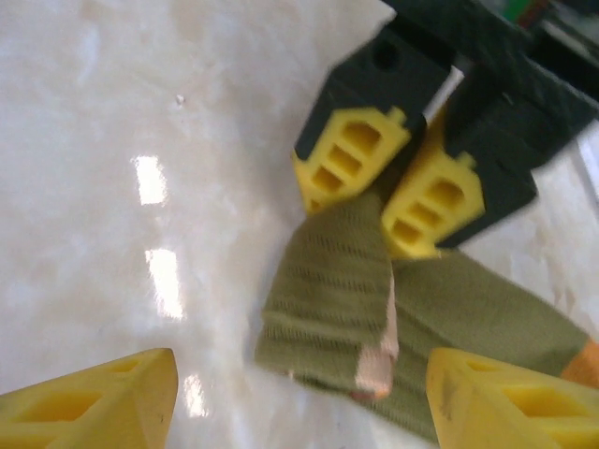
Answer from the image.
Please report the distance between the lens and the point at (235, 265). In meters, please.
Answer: About 0.141 m.
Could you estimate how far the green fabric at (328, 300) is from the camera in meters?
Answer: About 0.111 m.
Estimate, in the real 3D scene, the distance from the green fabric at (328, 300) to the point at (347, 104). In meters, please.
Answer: About 0.056 m.
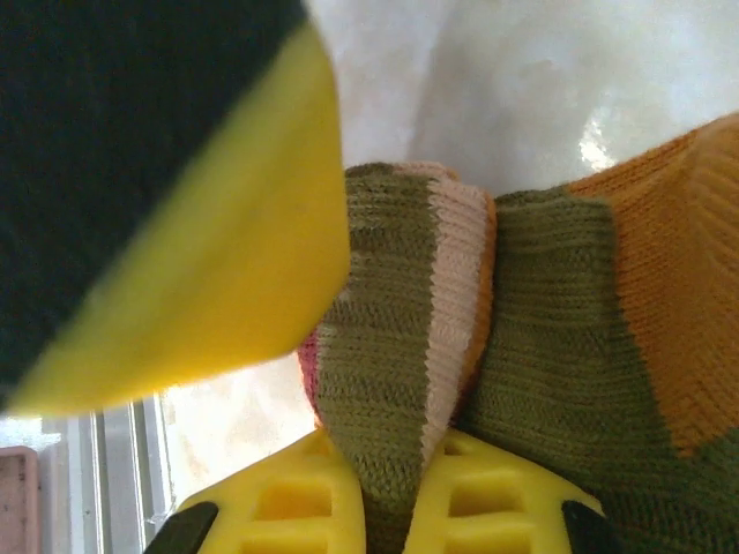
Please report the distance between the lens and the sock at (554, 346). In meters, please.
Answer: About 0.079 m.
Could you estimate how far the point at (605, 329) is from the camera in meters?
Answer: About 0.075 m.
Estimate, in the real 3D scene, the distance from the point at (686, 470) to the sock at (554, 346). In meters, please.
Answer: About 0.025 m.
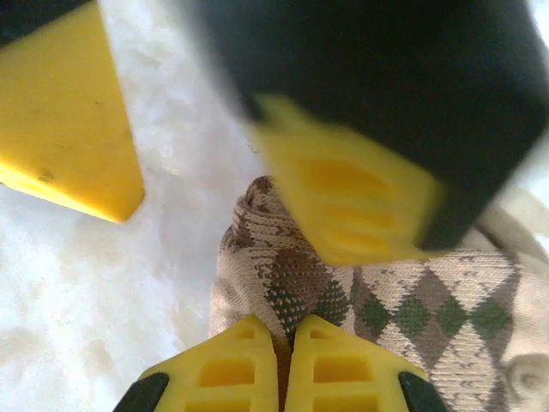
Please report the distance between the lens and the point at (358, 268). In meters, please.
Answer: About 0.131 m.
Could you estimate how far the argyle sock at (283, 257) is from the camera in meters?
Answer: About 0.102 m.
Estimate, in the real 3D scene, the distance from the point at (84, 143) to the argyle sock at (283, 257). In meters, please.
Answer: About 0.065 m.
